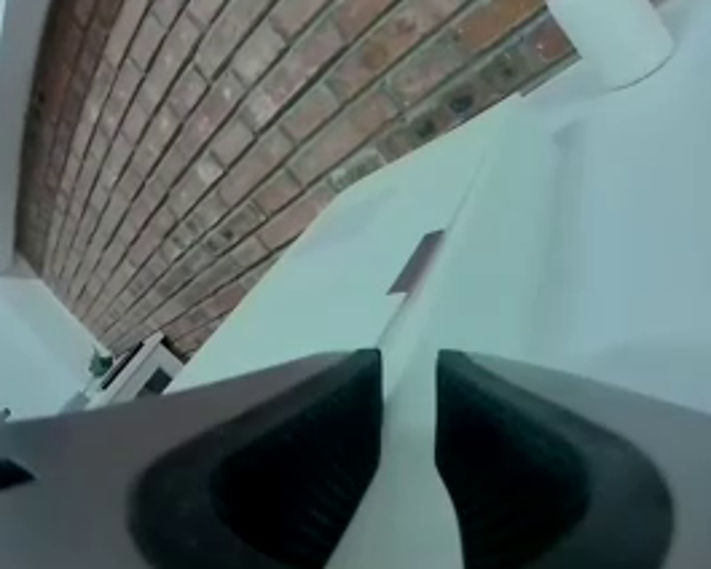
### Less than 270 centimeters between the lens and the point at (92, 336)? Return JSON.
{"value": true}

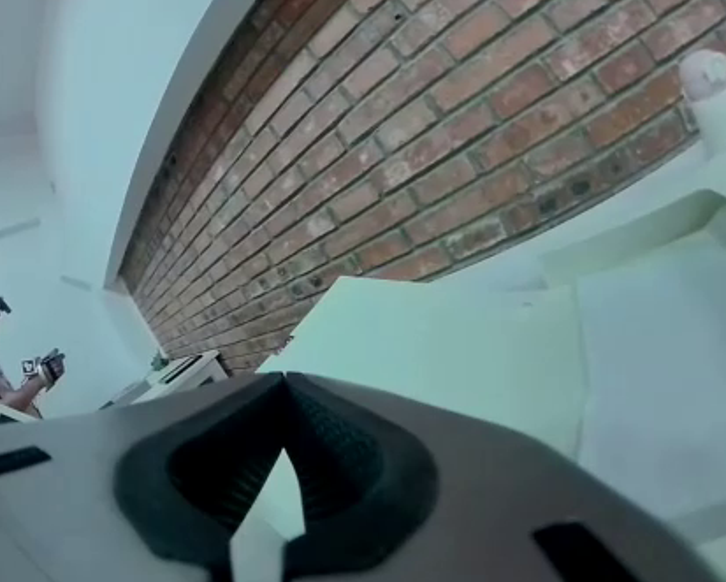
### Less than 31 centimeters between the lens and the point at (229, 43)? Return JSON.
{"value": false}

